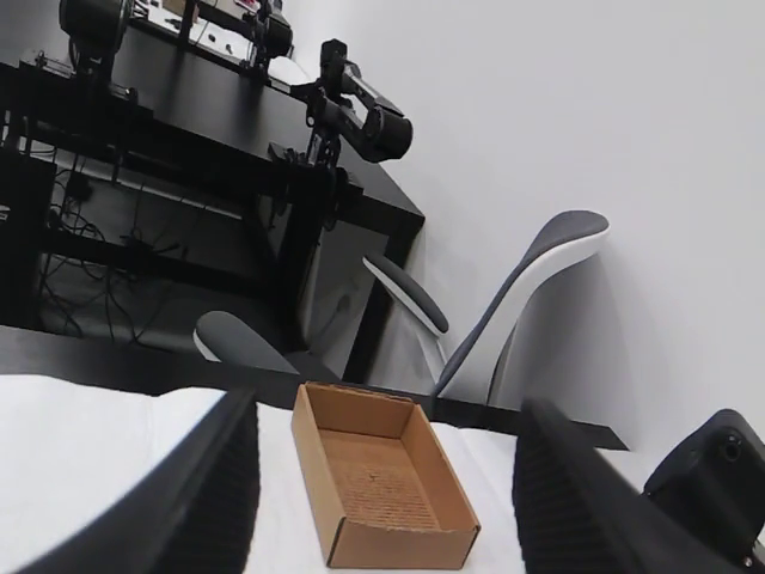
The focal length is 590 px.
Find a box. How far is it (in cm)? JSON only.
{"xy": [360, 526], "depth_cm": 37.6}
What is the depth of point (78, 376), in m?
0.478
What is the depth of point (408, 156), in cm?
123.6
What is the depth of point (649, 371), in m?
0.694
